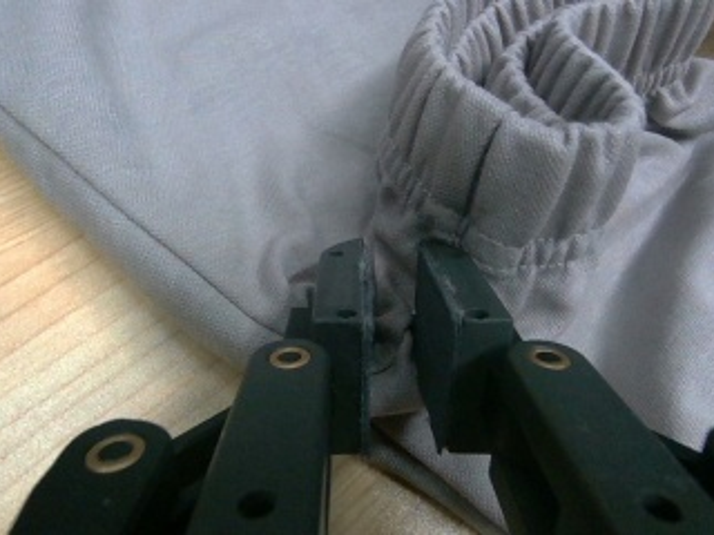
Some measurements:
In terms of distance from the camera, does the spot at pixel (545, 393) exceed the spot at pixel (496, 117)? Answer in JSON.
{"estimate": false}

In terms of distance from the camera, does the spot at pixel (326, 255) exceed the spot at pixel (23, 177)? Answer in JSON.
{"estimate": false}

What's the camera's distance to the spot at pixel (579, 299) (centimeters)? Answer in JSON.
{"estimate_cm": 11.6}

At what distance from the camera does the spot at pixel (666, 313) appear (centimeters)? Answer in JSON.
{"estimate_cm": 12.4}

